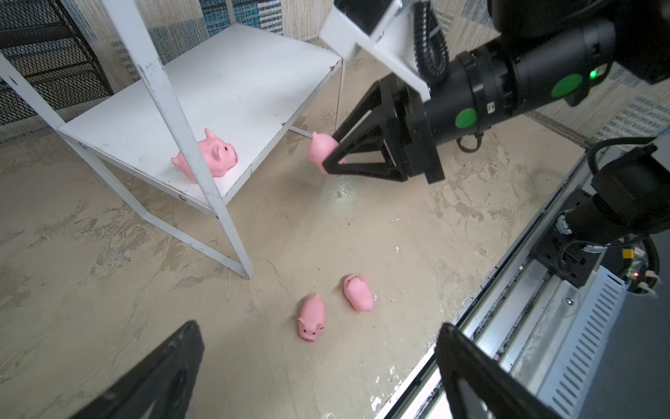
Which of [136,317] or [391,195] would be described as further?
[391,195]

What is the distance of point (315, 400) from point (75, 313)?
12.37 inches

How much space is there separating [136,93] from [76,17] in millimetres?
341

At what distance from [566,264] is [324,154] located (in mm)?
407

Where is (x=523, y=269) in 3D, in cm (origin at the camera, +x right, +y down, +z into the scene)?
(31.1, 9.7, 36.0)

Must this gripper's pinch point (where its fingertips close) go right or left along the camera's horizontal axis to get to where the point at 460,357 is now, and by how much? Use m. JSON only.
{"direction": "right", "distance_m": 0.050}

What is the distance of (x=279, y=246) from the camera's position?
1.168 ft

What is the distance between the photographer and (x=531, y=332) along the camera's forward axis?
30.8cm

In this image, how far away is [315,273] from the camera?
33.7 centimetres

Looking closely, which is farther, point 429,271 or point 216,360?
point 429,271

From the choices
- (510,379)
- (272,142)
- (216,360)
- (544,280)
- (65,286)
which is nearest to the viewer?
(510,379)

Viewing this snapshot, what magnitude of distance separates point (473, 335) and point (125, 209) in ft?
1.776

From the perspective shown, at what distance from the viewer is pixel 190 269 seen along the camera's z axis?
1.085 feet

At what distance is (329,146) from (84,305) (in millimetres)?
364

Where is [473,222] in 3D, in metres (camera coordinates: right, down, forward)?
(0.258, 0.032, 0.397)

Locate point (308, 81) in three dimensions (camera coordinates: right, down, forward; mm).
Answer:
(-17, -146, 305)

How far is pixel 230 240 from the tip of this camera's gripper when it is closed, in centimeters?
16.8

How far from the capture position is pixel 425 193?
1.398 feet

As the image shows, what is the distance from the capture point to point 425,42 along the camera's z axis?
5.87 inches

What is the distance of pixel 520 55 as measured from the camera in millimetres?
153

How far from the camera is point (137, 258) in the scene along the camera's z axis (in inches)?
13.21

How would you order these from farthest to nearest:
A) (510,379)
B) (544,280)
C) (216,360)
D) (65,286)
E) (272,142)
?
(544,280), (65,286), (216,360), (272,142), (510,379)

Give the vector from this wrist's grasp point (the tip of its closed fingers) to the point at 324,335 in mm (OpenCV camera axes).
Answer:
(5, 106, 201)

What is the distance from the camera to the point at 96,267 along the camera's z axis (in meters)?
0.327

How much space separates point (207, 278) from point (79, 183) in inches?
11.63

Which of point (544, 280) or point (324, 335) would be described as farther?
point (544, 280)

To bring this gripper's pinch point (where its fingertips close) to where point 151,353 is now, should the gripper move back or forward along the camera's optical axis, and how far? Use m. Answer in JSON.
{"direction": "back", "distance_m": 0.028}
